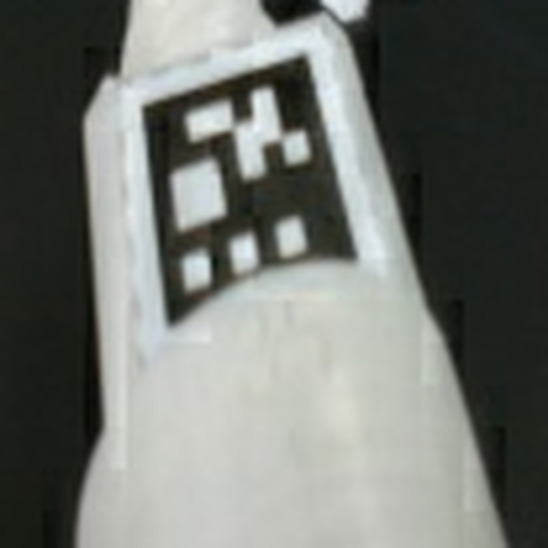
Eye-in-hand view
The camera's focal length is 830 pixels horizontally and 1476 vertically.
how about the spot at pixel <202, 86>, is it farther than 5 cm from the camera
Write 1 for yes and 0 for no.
1
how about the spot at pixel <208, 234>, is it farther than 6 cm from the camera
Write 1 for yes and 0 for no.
1
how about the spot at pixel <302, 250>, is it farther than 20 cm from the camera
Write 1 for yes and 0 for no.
0
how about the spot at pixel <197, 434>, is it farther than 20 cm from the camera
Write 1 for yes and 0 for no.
0
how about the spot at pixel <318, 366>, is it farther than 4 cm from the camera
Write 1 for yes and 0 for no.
1
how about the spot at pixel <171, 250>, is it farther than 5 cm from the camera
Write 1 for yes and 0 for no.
1
